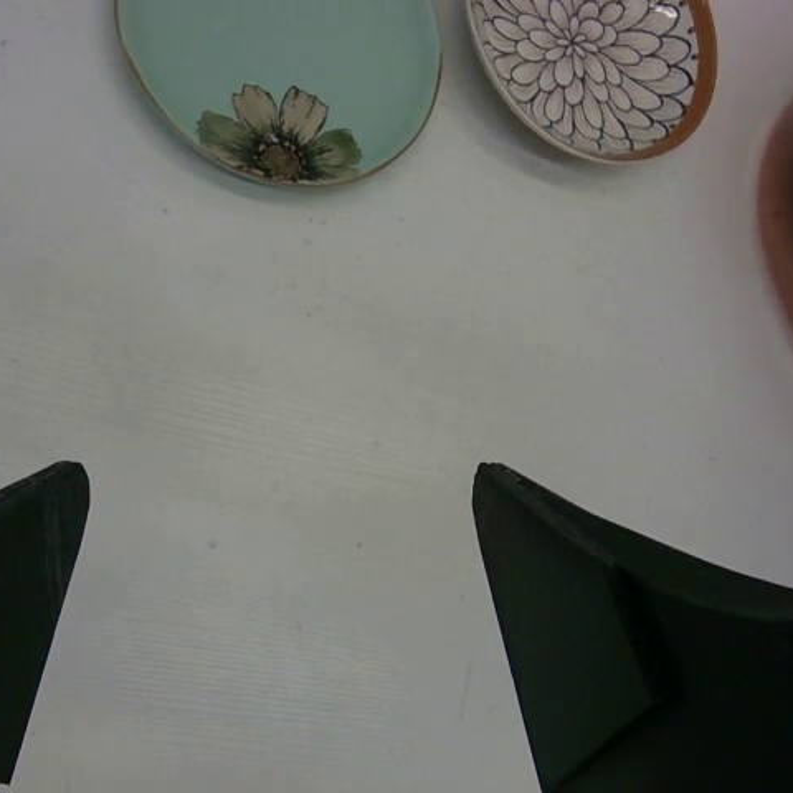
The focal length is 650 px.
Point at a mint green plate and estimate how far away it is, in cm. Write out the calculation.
Location: (296, 91)
Edges: (149, 93), (436, 93)
Apparent size = 436 - 149 = 287 px
True size: about 17.5 cm
Depth = focal length * true size / apparent size = 650 * 17.5 / 287 = 39.6 cm
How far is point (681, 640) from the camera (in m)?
0.069
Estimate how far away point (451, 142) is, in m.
0.417
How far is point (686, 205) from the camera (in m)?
0.470
